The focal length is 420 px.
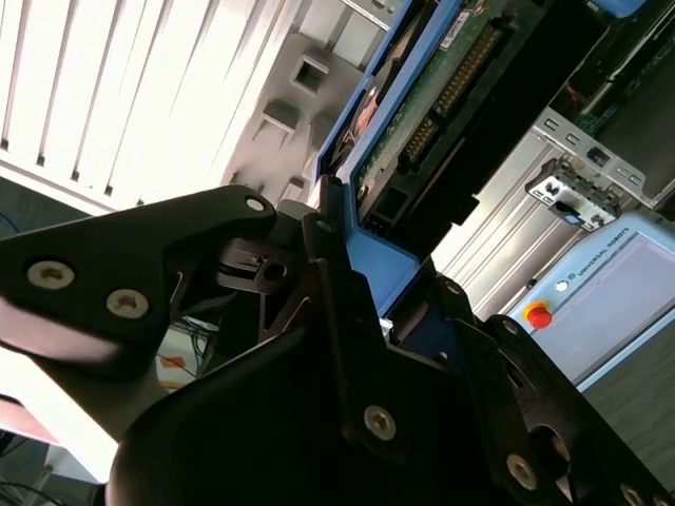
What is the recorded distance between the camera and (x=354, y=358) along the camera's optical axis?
0.249 feet

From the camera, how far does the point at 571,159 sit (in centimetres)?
36.7

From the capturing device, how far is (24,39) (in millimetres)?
423

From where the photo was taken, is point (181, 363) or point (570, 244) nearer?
point (570, 244)

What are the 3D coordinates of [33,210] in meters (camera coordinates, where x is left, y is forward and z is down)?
(1.040, 1.415, -0.138)

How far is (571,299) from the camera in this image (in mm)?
559

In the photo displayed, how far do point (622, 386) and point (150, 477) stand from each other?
2.438 metres

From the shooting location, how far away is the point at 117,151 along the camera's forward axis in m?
0.486

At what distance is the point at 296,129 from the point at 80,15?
24.0 centimetres

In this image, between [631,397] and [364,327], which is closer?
[364,327]

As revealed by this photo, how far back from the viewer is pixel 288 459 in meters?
0.062

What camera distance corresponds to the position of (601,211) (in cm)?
38.3

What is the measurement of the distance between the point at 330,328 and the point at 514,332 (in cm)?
6.6

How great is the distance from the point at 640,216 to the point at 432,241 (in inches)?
19.47

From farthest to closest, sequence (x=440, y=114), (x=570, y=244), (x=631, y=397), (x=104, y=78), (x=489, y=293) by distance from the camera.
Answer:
(x=631, y=397) → (x=489, y=293) → (x=570, y=244) → (x=104, y=78) → (x=440, y=114)

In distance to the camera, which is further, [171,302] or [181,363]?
[181,363]

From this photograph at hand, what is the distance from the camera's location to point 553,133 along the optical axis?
307 mm

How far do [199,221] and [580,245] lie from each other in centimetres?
53.5

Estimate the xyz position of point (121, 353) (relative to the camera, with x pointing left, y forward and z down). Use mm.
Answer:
(34, 65, 16)

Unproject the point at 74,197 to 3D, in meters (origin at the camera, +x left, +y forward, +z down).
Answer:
(0.327, 0.515, -0.066)

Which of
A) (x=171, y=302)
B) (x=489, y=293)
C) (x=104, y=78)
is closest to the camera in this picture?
(x=171, y=302)

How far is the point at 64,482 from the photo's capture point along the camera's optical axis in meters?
1.994
